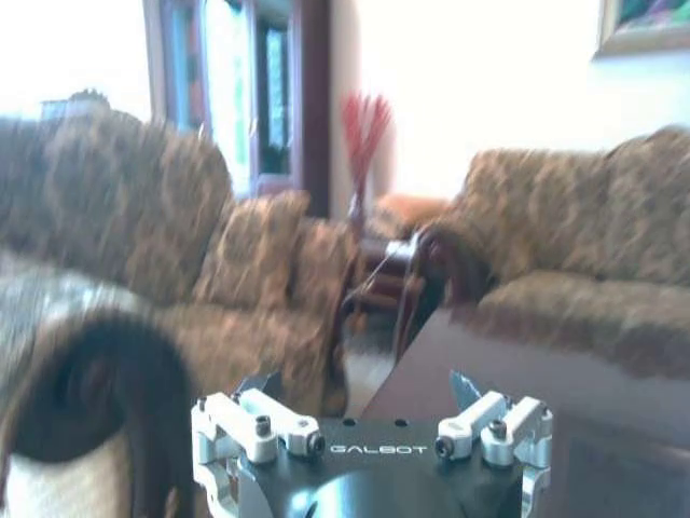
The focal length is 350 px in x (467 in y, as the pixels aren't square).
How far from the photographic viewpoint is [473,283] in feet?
5.414

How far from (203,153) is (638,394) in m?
1.604

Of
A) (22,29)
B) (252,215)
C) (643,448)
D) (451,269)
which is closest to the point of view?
(643,448)

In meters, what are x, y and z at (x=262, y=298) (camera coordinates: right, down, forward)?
(-0.313, 0.101, 1.289)

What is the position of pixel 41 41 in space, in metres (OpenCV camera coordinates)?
(-2.267, -1.219, 2.599)

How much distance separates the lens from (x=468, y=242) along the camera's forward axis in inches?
65.44

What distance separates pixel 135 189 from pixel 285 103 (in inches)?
63.15

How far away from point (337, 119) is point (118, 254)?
203.1 cm

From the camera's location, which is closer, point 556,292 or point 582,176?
point 556,292

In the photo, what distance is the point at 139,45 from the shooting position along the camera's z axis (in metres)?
3.180

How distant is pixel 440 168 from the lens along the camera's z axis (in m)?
2.546

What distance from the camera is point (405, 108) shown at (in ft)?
8.591

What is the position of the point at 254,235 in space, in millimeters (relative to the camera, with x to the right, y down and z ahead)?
(-366, -76, 1383)

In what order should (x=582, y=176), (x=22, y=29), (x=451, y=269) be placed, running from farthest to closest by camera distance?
(x=22, y=29) → (x=582, y=176) → (x=451, y=269)

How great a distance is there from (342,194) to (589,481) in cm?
255.6

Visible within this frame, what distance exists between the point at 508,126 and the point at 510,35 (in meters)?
0.431

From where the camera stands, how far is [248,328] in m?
1.122

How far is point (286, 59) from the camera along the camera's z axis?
2612 millimetres

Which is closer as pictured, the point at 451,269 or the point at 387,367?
the point at 451,269

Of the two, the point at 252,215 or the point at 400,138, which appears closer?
the point at 252,215

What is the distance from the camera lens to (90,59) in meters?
2.863

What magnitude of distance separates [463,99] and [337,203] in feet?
3.745

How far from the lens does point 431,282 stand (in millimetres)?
1761
